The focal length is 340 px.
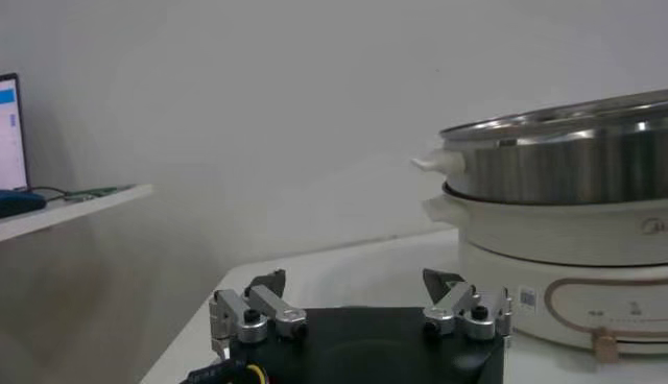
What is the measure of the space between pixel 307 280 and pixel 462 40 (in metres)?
0.54

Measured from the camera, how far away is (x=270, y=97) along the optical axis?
68.5 centimetres

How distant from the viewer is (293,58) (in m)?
0.67

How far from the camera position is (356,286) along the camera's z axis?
21.76 inches

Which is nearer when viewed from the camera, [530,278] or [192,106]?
[530,278]

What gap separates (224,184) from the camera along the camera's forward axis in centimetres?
72.0

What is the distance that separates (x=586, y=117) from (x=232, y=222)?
2.107 feet

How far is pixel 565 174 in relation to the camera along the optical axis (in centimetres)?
28.7

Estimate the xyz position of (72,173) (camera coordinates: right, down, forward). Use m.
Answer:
(-0.558, -0.045, 0.715)

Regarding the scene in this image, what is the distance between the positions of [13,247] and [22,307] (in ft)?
0.46

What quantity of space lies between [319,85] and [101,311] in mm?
707

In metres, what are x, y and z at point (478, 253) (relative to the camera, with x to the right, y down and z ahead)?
(0.157, 0.064, 0.381)

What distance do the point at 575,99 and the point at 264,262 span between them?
0.72 metres

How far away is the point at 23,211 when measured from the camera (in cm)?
45.8

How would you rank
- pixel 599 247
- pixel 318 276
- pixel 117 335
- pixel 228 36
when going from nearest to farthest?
pixel 599 247, pixel 318 276, pixel 228 36, pixel 117 335

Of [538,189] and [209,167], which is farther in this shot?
[209,167]

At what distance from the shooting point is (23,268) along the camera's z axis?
755 millimetres

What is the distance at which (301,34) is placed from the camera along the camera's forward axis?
660 millimetres

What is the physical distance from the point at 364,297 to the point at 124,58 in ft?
2.11

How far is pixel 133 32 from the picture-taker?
0.66 m

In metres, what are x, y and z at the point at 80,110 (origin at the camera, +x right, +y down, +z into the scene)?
(-0.522, -0.173, 0.690)

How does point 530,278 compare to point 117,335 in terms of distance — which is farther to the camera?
point 117,335

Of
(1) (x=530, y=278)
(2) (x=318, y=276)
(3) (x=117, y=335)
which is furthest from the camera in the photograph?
(3) (x=117, y=335)
